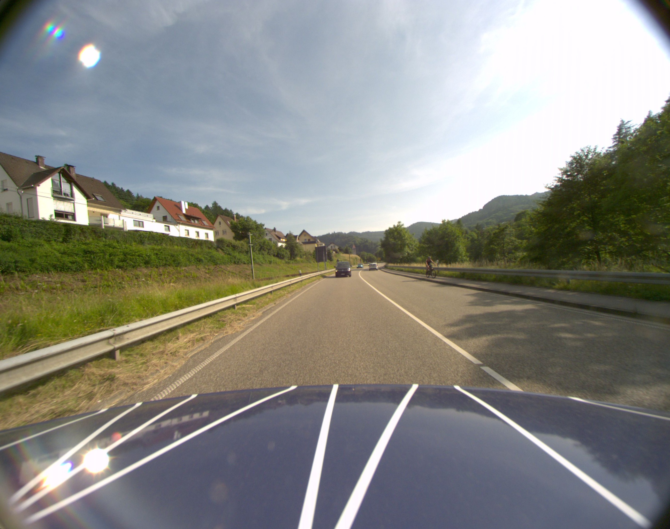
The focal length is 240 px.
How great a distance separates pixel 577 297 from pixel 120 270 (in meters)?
33.2

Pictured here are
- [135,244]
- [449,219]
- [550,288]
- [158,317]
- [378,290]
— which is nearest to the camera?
[158,317]

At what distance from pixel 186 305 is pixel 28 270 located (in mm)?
20096

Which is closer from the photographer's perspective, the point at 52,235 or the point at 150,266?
the point at 52,235

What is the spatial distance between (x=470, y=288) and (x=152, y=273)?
29675mm

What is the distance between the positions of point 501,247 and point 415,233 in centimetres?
2173

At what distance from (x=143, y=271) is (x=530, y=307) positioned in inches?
1260

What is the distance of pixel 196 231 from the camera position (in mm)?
52071

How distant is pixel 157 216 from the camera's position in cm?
4847

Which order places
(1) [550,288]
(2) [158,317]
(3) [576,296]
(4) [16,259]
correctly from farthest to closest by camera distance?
(4) [16,259], (1) [550,288], (3) [576,296], (2) [158,317]

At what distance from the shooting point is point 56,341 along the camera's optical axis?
4067 millimetres

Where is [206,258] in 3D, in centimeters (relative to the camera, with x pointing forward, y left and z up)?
(3545, 1956, 124)

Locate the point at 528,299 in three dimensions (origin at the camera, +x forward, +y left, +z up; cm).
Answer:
(869, -709, -118)

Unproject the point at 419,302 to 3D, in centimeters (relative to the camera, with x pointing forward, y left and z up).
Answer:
(971, -343, -144)

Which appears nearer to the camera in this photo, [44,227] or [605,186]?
[605,186]

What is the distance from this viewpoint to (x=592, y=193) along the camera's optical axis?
1932cm

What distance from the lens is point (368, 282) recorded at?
20.1 meters

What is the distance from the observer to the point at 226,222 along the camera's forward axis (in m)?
65.1

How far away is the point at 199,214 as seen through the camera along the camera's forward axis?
57.2m

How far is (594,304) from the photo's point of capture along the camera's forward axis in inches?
280

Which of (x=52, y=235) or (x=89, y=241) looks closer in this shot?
(x=52, y=235)

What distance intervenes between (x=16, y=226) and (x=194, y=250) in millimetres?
16480

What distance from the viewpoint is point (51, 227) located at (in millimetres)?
21131
